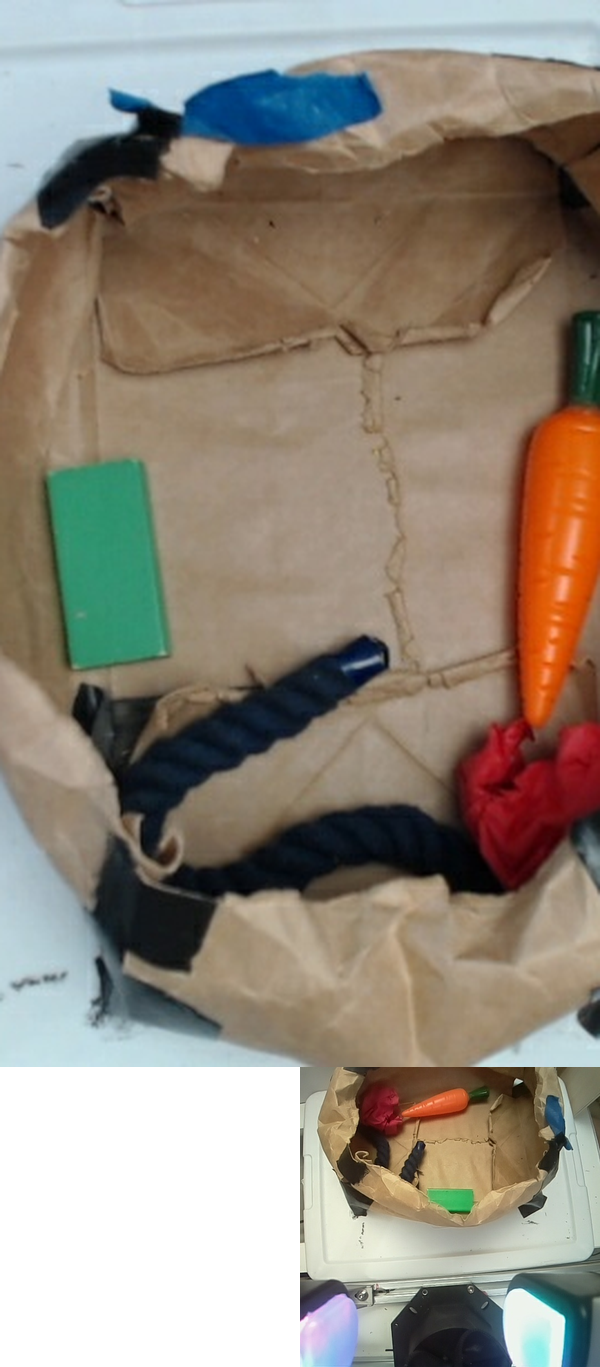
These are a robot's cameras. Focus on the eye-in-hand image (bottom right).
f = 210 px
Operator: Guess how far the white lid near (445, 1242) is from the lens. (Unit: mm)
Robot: 290 mm
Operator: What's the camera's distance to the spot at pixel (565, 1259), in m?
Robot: 0.304 m
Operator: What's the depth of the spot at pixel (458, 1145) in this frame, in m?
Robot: 0.300 m
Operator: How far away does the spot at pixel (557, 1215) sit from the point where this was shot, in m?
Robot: 0.311 m
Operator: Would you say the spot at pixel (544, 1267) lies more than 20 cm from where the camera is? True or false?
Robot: true
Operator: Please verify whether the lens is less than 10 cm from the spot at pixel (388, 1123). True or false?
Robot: false
